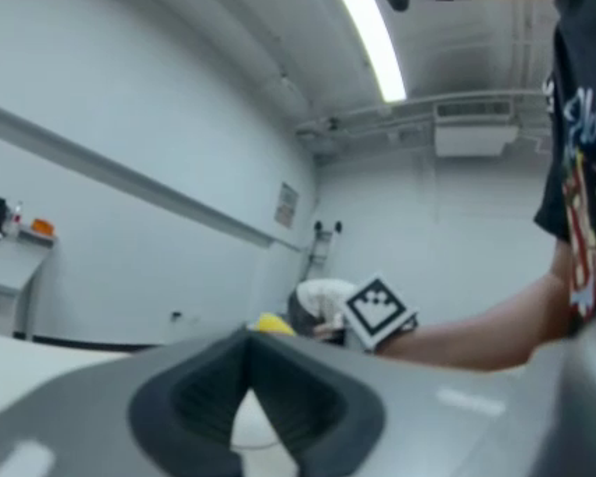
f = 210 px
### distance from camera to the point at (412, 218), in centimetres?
About 270.0 centimetres.

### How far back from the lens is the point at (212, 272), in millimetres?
Maybe 2036 millimetres.

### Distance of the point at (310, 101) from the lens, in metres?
That's 2.440 metres.

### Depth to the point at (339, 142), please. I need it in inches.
127.5 inches.

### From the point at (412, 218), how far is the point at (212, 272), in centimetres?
Somewhere around 253.4 centimetres.

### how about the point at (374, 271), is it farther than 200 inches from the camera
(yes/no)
no

